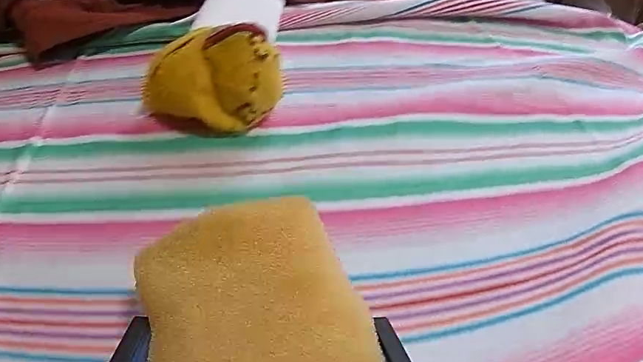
Dragging both straight at the camera, does the white block @ (244,10) reach it after the yellow sponge?
A. yes B. no
A
In a nearest-first ordering of the yellow sock ball and the yellow sponge by distance from the camera, would placing the yellow sponge first be correct or wrong?
A. correct B. wrong
A
Would turning the camera right swing it away from or toward the yellow sock ball?
A. toward B. away from
B
Would panning the wrist camera slightly right bring the yellow sock ball nearer the image centre?
A. no B. yes
A
